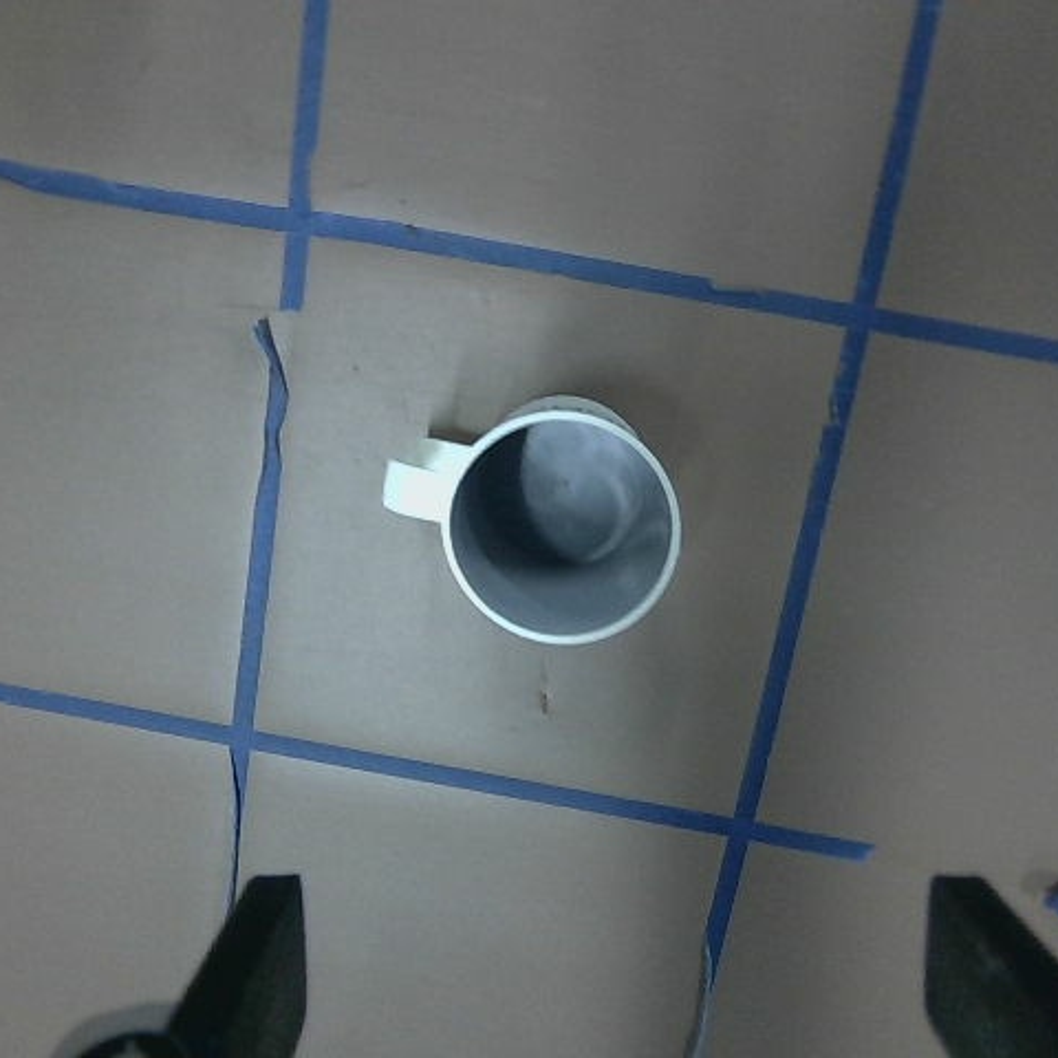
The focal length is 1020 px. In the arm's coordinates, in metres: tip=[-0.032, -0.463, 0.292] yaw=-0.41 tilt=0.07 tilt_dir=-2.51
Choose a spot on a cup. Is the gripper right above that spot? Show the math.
Cup: pixel (563, 525)
Going straight down, the gripper lands at: (583, 544)
Gap right in the image ~ -0.008 m
Gap up in the image ~ 0.009 m
Image right, in the arm's axes = (cos(yaw), sin(yaw)) = (cos(-0.41), sin(-0.41)) = (0.917, -0.399)
Image up, in the arm's axes = (-sin(yaw), cos(yaw)) = (0.399, 0.917)
Move = gap right * image right + gap up * image up = -0.008 * (0.917, -0.399) + 0.009 * (0.399, 0.917) = (-0.004, 0.011) m
Goal = tip + move = (-0.032, -0.463) + (-0.004, 0.011) = (-0.036, -0.452) m
Distance to move = sqrt((-0.004)**2 + 0.011**2) = 0.012 m
Lined up (within 0.02 m)? 0.012 < 0.02, so yes
